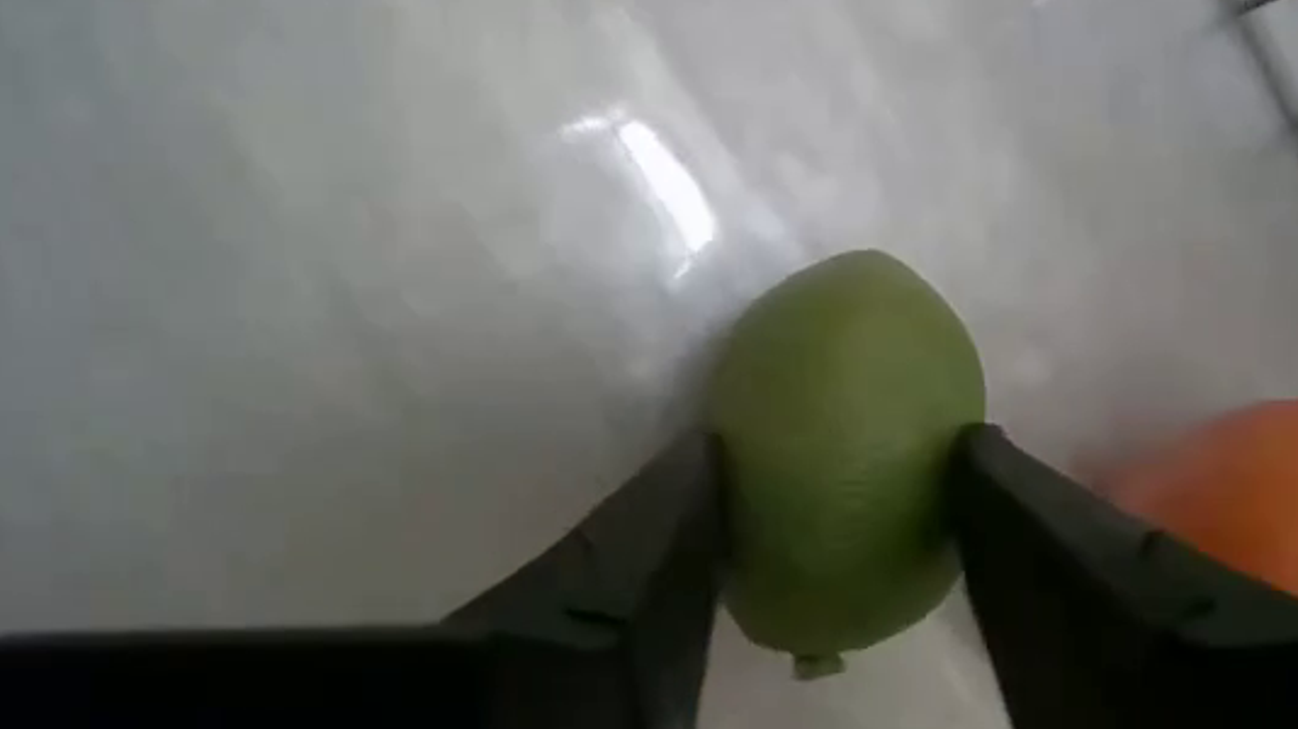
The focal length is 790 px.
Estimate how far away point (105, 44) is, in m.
0.126
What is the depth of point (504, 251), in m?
0.138
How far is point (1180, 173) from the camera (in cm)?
16.6
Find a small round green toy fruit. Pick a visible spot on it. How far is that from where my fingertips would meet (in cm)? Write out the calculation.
Where the fingertips would meet: pixel (835, 466), depth ≈ 10.9 cm
Small round green toy fruit: pixel (844, 392), depth ≈ 10.6 cm
Forward = object depth - fingertip depth = 10.6 - 10.9 = -0.3 cm
Right of the fingertips ≈ 0.1 cm
Down from the fingertips ≈ -1.0 cm
Distance = √(forward² + right² + down²) = √((-0.3)² + 0.1² + (-1.0)²) = 1.0 cm
